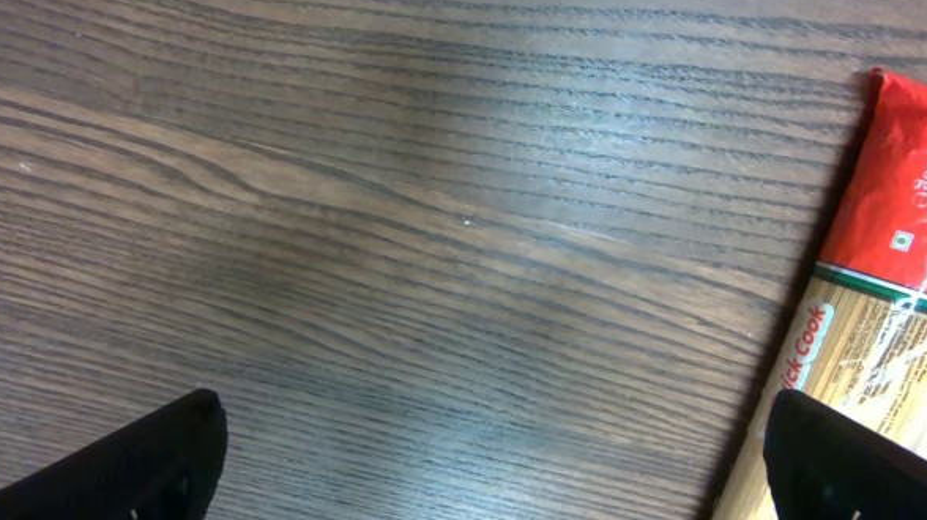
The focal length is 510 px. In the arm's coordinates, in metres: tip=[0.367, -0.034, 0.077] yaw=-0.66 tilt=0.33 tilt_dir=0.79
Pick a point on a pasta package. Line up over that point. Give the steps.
Pasta package: at (886, 345)
Where the gripper would land: (476, 305)
Offset right in the picture ≈ 0.133 m
Offset up in the picture ≈ -0.008 m
Picture right, in the arm's axes = (cos(yaw), sin(yaw)) = (cos(-0.66), sin(-0.66)) = (0.790, -0.613)
Picture up, in the arm's axes = (-sin(yaw), cos(yaw)) = (0.613, 0.790)
Move = offset right × picture right + offset up × picture up = 0.133 × (0.790, -0.613) + (-0.008) × (0.613, 0.790) = (0.100, -0.088) m
Target = tip + move = (0.367, -0.034) + (0.100, -0.088) = (0.467, -0.122) m
Distance to move = √(0.100² + (-0.088)²) = 0.133 m
Lined up before moving (within 0.02 m)? 0.133 ≥ 0.02, so no
